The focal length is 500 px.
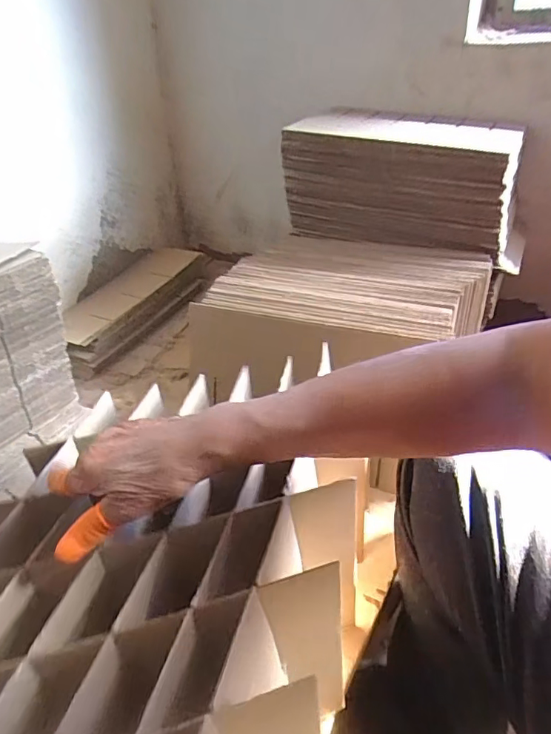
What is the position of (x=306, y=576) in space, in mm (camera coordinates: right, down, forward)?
(21, 140, 331)

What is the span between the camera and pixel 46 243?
3.296 ft

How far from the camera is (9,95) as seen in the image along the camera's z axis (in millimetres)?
894

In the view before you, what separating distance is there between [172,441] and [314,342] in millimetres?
351

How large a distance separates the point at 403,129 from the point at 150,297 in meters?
0.596

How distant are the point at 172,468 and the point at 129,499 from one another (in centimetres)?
3.5

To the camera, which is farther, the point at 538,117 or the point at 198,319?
the point at 538,117

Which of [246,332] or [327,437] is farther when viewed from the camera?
[246,332]

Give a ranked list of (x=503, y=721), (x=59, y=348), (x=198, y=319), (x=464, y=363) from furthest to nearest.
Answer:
(x=198, y=319), (x=59, y=348), (x=503, y=721), (x=464, y=363)

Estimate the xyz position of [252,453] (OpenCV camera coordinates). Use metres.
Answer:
(-0.016, 0.057, 0.330)

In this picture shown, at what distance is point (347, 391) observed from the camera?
0.325 metres

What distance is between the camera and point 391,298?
2.253 feet

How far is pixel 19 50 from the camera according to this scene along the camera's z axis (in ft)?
2.663

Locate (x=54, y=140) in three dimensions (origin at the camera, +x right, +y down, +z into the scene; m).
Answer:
(-0.411, -0.421, 0.925)

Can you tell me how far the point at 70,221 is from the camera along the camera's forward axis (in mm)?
1004

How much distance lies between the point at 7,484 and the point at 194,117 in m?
0.892

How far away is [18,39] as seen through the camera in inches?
31.49

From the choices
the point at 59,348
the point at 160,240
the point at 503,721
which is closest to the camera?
the point at 503,721

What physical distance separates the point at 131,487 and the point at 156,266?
2.973ft

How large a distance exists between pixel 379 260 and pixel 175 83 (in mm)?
622

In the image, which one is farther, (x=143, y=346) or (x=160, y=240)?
(x=160, y=240)

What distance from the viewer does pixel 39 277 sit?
1.759 ft

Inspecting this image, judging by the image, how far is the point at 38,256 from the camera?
53.5 centimetres
